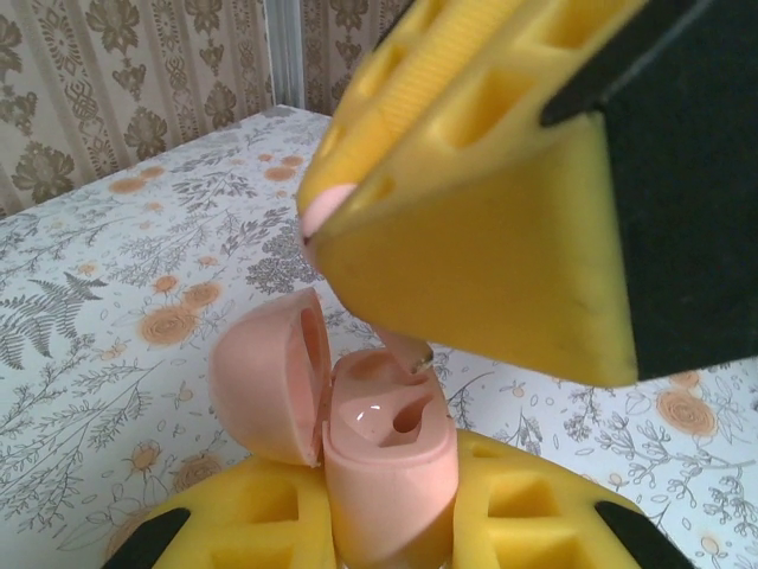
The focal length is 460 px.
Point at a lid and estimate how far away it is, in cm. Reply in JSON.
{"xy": [269, 382], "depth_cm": 6.0}
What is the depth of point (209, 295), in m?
0.405
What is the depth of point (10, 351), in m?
0.344
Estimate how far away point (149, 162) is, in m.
0.602
